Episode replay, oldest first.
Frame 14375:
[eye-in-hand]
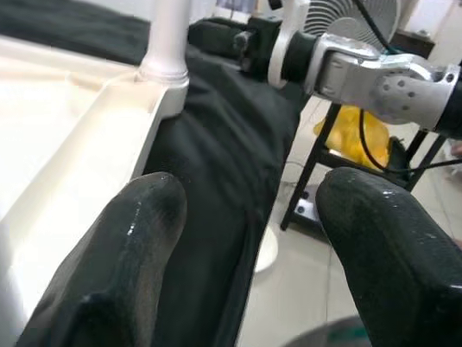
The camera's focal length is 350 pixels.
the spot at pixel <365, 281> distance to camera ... 77mm
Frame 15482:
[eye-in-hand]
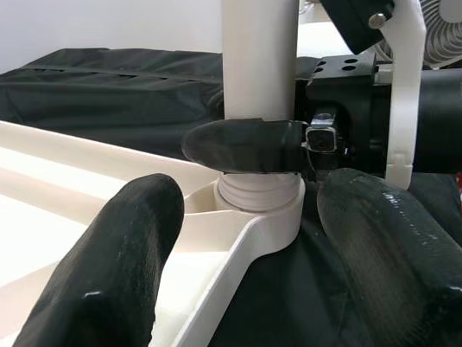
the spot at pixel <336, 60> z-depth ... 169mm
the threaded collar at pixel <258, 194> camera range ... 187mm
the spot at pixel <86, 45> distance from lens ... 628mm
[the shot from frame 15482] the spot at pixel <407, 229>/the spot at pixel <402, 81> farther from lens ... The spot at pixel <402, 81>
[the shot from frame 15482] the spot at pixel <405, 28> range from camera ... 126mm
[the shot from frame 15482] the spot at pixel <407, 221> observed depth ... 67mm
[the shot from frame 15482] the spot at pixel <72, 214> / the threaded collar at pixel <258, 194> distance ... 132mm
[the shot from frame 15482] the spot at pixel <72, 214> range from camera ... 235mm
